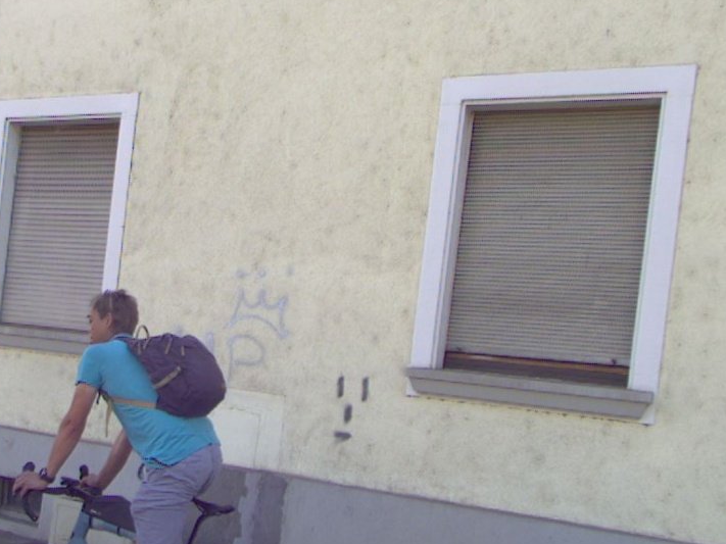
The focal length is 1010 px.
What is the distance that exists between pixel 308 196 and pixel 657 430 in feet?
9.12

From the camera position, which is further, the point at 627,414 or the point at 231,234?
the point at 231,234

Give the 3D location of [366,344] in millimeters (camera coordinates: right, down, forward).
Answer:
(9, 492, 7165)

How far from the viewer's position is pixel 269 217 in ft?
24.8

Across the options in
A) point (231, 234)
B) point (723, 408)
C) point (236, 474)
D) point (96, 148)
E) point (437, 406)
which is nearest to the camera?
point (236, 474)

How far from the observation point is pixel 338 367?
7.19m

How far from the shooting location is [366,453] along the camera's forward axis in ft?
23.1

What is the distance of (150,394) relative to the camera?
4325mm

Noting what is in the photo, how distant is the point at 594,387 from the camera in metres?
6.71

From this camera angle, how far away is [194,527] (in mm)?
4175

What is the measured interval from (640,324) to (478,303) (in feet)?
3.38

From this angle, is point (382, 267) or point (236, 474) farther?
point (382, 267)

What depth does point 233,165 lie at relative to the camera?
7700 mm

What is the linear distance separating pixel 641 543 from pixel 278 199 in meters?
3.31

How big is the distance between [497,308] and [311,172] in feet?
5.32

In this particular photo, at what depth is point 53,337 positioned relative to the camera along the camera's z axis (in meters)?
7.94

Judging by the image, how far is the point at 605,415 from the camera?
6476mm

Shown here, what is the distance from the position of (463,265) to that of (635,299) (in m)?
1.11

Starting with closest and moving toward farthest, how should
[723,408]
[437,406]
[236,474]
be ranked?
[236,474], [723,408], [437,406]

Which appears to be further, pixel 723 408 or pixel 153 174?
pixel 153 174

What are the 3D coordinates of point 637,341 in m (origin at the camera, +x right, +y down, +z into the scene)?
(1.65, 0.43, 6.63)

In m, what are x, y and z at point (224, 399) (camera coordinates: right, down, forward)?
(-0.59, 0.52, 4.26)

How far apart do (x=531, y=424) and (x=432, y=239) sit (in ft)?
4.48
